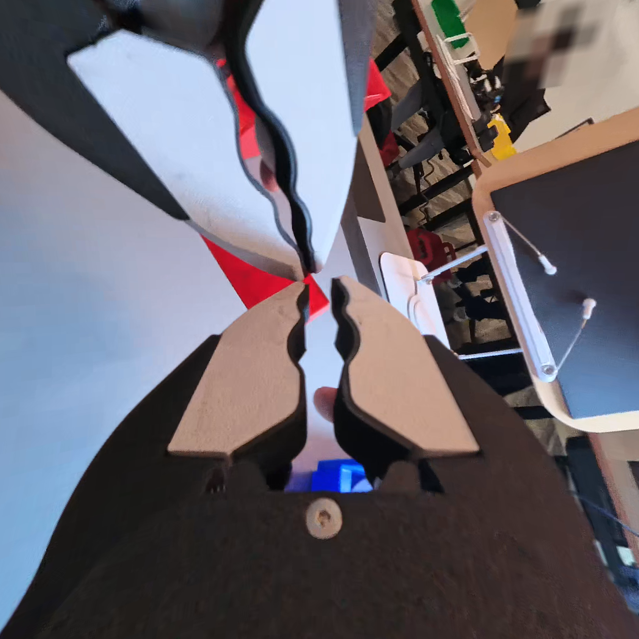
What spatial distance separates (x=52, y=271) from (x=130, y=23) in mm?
171

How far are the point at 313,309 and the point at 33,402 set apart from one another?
0.162 meters

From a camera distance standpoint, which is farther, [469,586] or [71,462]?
[71,462]

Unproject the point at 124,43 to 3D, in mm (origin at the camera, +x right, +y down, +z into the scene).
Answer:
(-41, -58, 62)

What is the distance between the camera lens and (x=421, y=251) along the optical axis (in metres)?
1.701

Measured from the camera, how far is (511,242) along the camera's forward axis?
37.1cm

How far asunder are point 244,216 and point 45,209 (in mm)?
182

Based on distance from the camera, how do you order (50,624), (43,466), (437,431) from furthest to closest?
(43,466) > (437,431) > (50,624)

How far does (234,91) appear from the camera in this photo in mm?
239

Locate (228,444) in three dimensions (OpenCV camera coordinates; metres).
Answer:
(-0.019, 0.026, 0.066)

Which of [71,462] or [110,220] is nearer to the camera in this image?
[71,462]

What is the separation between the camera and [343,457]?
31.3cm

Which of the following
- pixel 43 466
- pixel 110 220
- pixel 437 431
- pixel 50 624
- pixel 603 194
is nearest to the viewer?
pixel 50 624

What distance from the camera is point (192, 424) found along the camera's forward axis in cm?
7.0

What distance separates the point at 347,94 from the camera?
0.282ft

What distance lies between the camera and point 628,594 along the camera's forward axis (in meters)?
0.433

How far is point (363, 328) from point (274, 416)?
4.0cm

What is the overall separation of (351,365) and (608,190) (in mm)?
444

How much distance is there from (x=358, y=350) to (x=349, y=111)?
0.072 m

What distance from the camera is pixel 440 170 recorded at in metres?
3.439

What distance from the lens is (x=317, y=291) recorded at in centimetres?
13.4

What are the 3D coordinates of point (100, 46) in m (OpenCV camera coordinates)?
(-0.045, -0.056, 0.061)

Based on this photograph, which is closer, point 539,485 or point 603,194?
point 539,485
